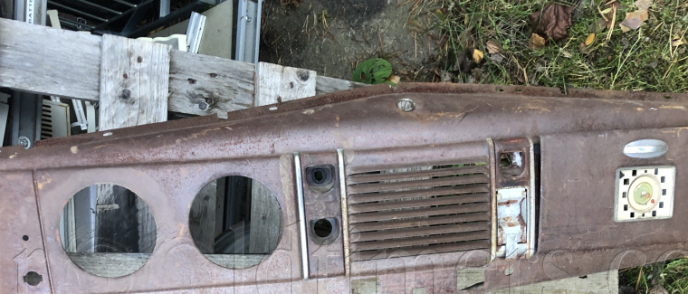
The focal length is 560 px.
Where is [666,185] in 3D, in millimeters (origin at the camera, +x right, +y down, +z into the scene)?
(1092, 132, 1881)

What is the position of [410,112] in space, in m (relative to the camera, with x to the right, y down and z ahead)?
(0.22, -0.11, 1.82)

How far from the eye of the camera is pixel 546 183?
1825mm

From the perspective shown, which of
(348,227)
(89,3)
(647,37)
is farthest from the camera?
(89,3)

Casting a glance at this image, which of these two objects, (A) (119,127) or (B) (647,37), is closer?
(A) (119,127)

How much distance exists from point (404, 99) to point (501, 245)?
588mm

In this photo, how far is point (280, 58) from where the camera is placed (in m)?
3.63

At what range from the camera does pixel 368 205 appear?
1777 millimetres

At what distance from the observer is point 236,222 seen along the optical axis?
2846mm

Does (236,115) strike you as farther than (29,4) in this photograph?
No

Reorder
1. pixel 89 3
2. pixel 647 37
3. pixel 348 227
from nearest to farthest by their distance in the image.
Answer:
pixel 348 227, pixel 647 37, pixel 89 3

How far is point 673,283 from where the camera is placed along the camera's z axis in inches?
101

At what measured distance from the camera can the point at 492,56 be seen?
2.98 metres

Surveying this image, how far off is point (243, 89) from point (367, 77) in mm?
886

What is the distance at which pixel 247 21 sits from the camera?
3.13 meters

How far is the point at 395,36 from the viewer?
321 centimetres

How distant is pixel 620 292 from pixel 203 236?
1.97 meters

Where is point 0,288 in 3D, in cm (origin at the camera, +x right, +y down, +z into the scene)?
(-111, 46, 178)

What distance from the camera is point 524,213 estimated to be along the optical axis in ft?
6.05

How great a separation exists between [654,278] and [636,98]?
1084 millimetres

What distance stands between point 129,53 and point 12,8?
69 centimetres

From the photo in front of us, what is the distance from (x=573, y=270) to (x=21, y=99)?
244 centimetres

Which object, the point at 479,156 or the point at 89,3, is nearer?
the point at 479,156
